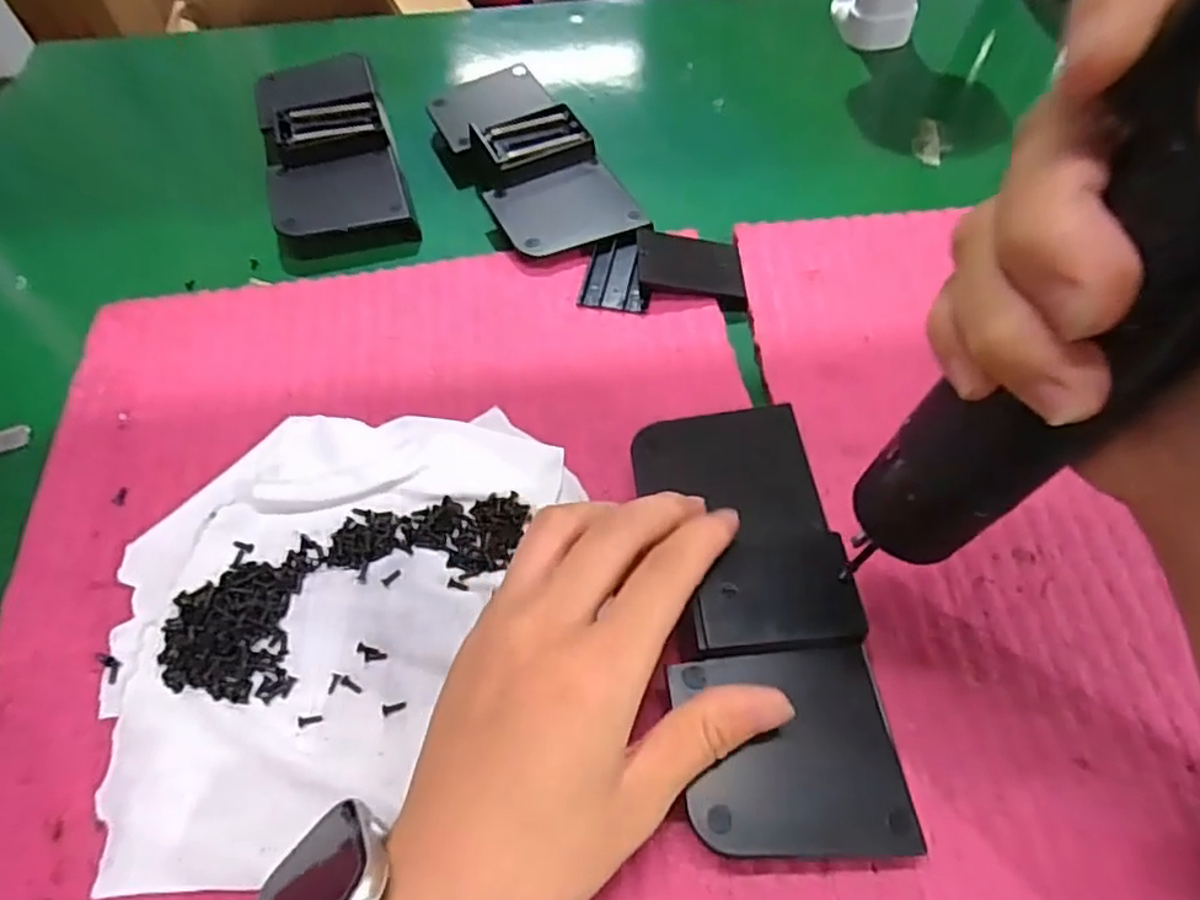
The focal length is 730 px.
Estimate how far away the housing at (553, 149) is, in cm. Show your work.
Edges: (471, 80), (584, 245)
True size ≈ 11.2 cm
Apparent size = sqrt((584 - 471)^2 + (245 - 80)^2) = 200 px
Depth = focal length * true size / apparent size = 730 * 11.2 / 200 = 40.9 cm
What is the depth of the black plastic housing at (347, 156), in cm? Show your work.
Edges: (306, 65), (352, 251)
True size ≈ 11.1 cm
Apparent size = sqrt((352 - 306)^2 + (251 - 65)^2) = 192 px
Depth = focal length * true size / apparent size = 730 * 11.1 / 192 = 42.2 cm
